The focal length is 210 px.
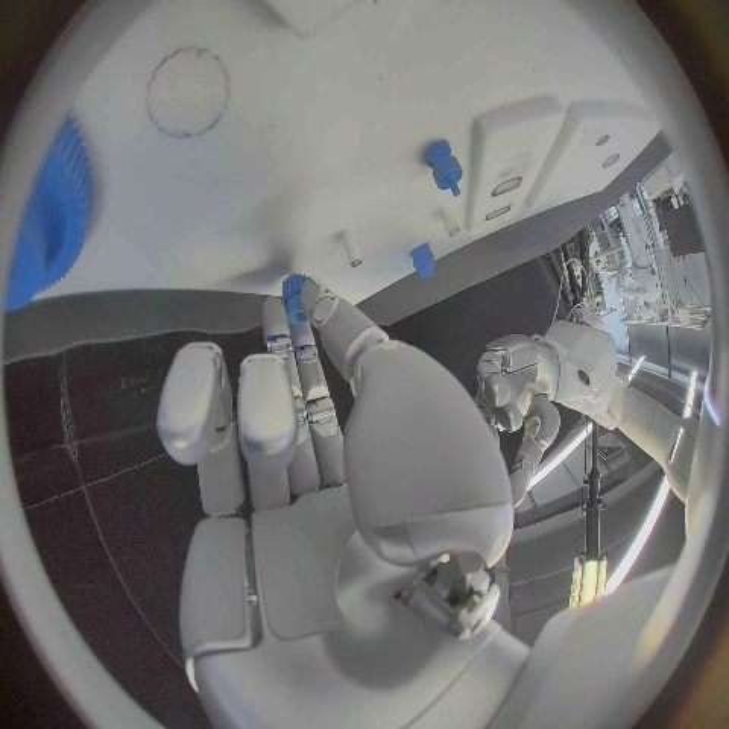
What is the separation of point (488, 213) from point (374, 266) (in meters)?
0.12

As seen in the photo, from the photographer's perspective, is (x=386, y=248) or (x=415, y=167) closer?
(x=415, y=167)

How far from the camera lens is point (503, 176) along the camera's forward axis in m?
0.10

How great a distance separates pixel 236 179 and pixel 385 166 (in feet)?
0.23

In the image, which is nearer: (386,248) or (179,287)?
(179,287)

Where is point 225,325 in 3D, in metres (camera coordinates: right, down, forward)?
(-0.120, -0.028, 0.163)

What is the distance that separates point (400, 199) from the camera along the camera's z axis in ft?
0.37

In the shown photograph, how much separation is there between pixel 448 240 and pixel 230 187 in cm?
20.8

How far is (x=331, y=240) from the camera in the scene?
0.13 m

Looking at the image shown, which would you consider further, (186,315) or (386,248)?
(386,248)

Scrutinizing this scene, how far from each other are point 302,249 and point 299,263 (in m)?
0.01

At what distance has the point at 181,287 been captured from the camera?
94mm

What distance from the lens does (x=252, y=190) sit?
0.07 metres

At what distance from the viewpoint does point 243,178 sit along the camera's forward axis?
2.42 inches

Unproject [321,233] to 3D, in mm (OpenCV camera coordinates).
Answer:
(-23, -66, 119)

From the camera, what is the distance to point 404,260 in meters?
0.21

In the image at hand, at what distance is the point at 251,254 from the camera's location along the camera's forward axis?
0.347 ft

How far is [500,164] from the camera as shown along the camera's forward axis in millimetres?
86

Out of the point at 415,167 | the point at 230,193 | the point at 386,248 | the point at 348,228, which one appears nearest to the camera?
the point at 230,193

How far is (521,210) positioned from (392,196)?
166mm

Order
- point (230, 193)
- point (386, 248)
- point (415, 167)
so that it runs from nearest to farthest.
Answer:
point (230, 193) → point (415, 167) → point (386, 248)

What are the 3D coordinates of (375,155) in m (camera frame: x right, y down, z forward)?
(0.008, -0.077, 0.077)

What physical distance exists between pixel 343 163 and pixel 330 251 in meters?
0.07
